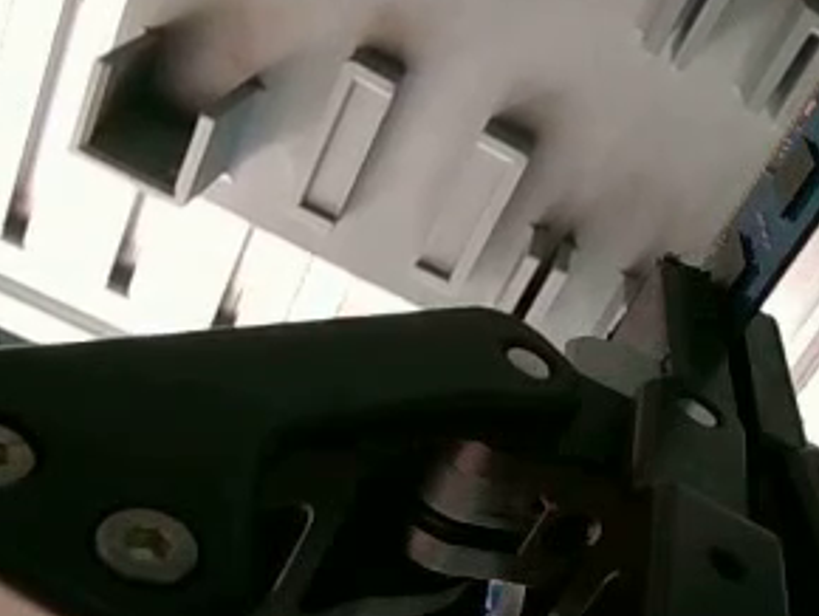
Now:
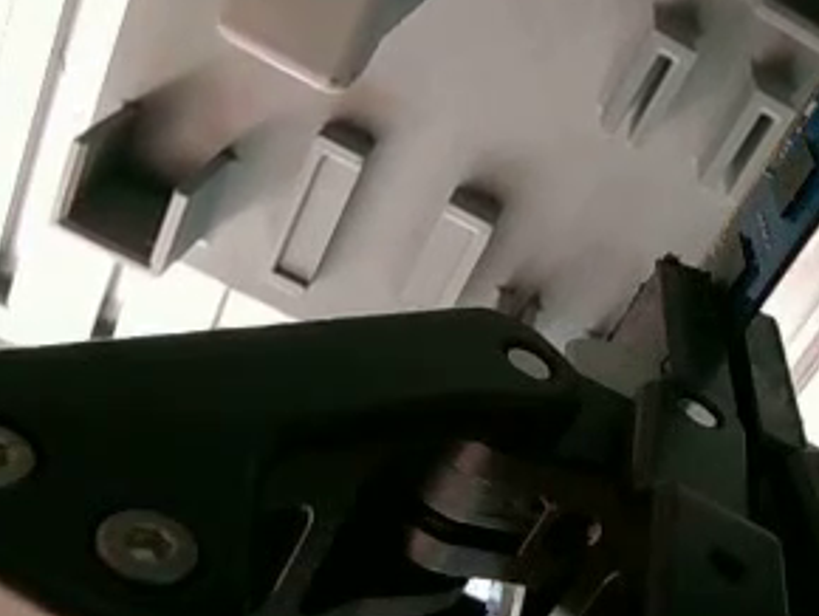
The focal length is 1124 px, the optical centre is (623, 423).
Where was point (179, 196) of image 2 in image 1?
[205, 119]
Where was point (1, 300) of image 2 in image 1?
[17, 241]
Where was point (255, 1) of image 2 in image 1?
out of view
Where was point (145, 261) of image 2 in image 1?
[169, 190]
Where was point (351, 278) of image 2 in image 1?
[381, 213]
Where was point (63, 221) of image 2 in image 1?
[84, 147]
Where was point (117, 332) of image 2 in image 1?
[132, 286]
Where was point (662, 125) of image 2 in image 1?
[706, 47]
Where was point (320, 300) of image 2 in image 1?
[348, 237]
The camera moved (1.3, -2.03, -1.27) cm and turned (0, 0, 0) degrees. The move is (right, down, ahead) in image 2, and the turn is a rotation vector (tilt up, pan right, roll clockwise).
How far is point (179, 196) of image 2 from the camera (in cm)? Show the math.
Same point in image 1: (205, 119)
Lens distortion: small
With the camera's turn undone = (205, 119) rotated by (0, 0, 0) degrees = (205, 119)
Disparity in y = 119 - 196 = -77 px
Pixels from centre = 119 - 423 = -304 px
Depth = (focal length × move down - pixels from centre × move ahead) / disparity = (1124 × (-2.03) - (-304) × (-1.27)) / (-77) = (-2281.72 - 386.08) / (-77) = -2667.8 / (-77) = 34.6 cm
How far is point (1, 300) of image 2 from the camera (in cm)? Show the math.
Same point in image 1: (17, 241)
Lens distortion: small
With the camera's turn undone = (17, 241) rotated by (0, 0, 0) degrees = (17, 241)
Disparity in y = 241 - 300 = -59 px
Pixels from centre = 241 - 423 = -182 px
Depth = (focal length × move down - pixels from centre × move ahead) / disparity = (1124 × (-2.03) - (-182) × (-1.27)) / (-59) = (-2281.72 - 231.14) / (-59) = -2512.86 / (-59) = 42.6 cm
